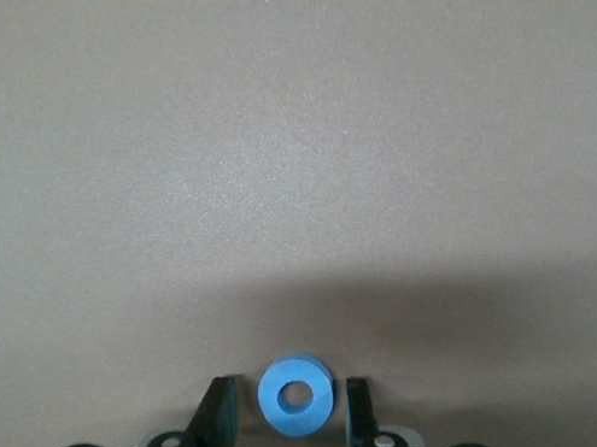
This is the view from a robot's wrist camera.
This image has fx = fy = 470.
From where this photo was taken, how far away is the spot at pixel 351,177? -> 16.0 cm
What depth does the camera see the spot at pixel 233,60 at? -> 16.5 cm
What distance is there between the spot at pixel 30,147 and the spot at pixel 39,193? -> 1.7 cm
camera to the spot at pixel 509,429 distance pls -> 15.3 cm
